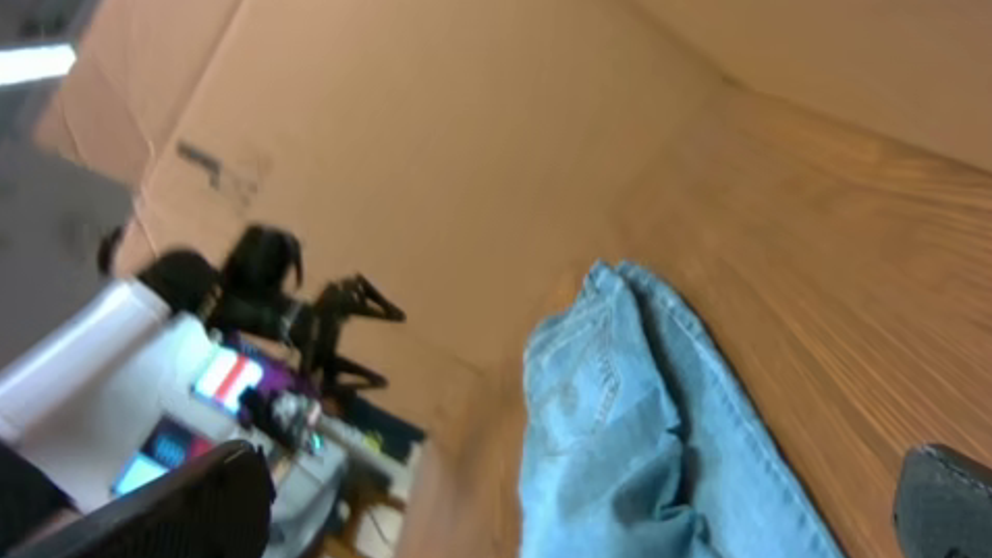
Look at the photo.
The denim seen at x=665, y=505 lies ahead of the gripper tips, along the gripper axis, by 27.5 centimeters.
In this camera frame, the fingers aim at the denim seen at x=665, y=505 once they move down.
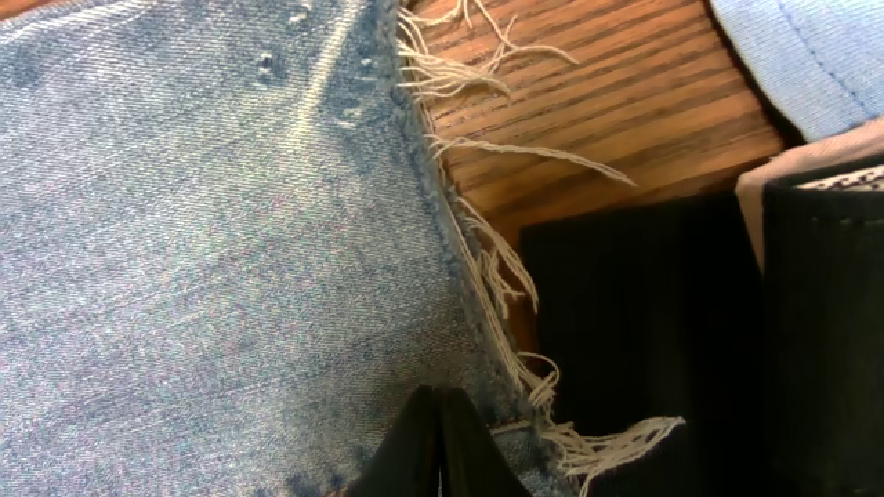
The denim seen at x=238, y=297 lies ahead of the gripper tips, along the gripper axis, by 1.1 centimeters.
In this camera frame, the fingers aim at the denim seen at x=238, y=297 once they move up.
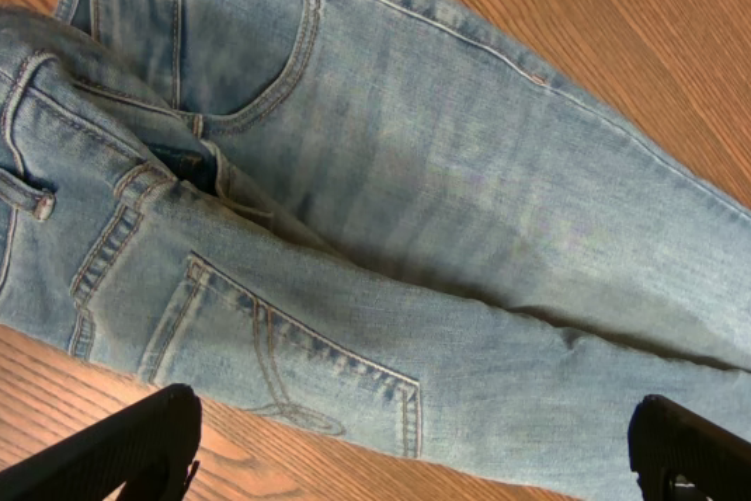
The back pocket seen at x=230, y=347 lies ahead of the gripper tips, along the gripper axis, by 11.6 centimeters.
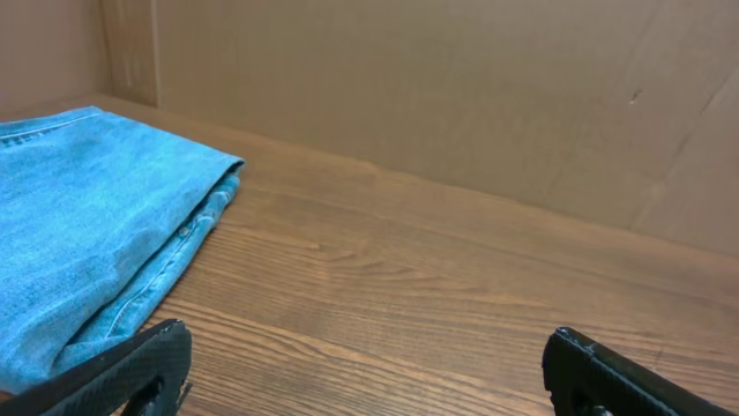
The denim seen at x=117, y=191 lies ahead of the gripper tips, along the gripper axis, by 23.5 centimeters.
